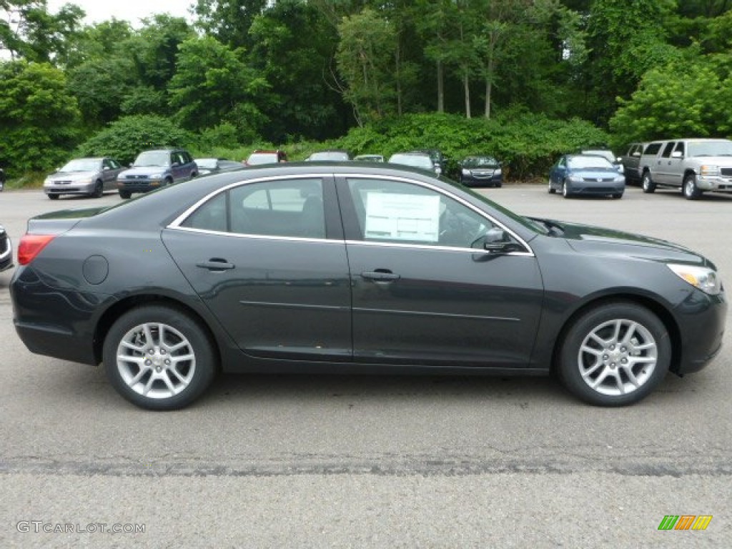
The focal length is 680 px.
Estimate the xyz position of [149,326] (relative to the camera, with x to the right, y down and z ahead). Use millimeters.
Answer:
(-1378, 330, 4340)

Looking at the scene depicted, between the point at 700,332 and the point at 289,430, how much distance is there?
2676 mm

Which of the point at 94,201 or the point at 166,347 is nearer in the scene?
the point at 166,347

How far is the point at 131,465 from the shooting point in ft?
12.0

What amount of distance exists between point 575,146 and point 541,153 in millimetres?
1896

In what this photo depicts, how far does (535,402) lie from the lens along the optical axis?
4.50m

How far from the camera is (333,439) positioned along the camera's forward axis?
13.0ft

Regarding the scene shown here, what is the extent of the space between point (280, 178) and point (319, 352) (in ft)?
3.87

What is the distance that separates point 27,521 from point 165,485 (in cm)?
63

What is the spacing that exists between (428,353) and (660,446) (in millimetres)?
1430

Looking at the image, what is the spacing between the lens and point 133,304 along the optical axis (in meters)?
4.41

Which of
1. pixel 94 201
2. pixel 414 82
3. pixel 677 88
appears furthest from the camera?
pixel 414 82

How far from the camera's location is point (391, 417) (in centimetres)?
428

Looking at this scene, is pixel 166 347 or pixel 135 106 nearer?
pixel 166 347

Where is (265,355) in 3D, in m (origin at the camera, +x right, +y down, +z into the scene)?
(-0.65, 0.52, 4.38)

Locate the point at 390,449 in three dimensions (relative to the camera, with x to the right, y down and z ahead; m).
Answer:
(0.14, 0.98, 3.81)

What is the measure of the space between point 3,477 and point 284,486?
1470 mm

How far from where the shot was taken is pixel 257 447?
386cm

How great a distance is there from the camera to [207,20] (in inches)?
1892

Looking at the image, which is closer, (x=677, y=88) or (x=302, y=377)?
(x=302, y=377)

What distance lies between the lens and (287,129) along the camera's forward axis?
154ft

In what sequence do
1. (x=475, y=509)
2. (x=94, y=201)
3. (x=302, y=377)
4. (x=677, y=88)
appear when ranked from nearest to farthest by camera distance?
(x=475, y=509) < (x=302, y=377) < (x=94, y=201) < (x=677, y=88)

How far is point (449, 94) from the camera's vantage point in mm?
43406
